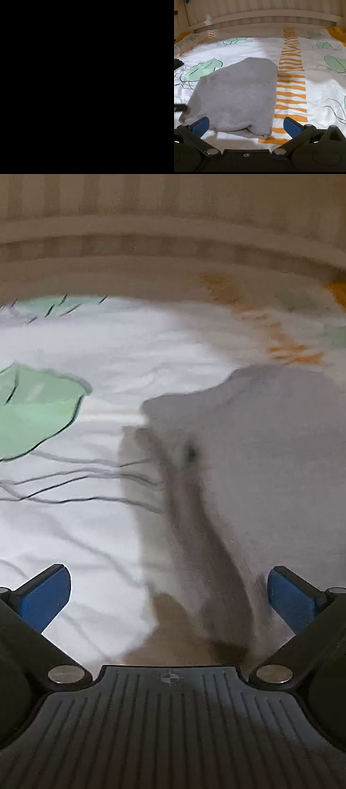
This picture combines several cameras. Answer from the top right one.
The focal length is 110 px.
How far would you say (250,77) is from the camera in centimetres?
28.3

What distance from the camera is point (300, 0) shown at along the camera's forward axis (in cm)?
81.5

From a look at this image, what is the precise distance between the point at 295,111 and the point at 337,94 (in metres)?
0.139

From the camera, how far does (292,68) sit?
420mm

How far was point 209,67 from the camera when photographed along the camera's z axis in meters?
0.529

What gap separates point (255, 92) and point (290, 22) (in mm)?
1026

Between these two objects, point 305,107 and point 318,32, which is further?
point 318,32

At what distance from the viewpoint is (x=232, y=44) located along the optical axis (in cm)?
73.6

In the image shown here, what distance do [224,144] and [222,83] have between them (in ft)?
0.502

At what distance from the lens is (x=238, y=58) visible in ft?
1.809

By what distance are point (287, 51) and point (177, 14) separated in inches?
56.80

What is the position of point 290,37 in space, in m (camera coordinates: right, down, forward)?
(0.224, -0.346, 0.758)

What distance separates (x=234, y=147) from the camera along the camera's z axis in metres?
0.184

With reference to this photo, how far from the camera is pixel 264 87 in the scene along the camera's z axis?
0.256 meters

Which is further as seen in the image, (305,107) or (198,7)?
(198,7)

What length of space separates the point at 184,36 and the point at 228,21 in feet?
1.904

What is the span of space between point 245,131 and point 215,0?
1.398m

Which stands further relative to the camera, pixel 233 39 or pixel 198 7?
pixel 198 7

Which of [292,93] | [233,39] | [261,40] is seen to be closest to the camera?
[292,93]

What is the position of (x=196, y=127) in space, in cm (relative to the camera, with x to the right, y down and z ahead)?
(-5.7, 3.8, 8.8)

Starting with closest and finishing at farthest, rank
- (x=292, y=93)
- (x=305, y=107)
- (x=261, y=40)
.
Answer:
(x=305, y=107) → (x=292, y=93) → (x=261, y=40)

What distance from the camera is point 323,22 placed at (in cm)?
86.9

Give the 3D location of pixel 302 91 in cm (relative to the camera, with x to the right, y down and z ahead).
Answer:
(12.1, 1.5, 30.8)
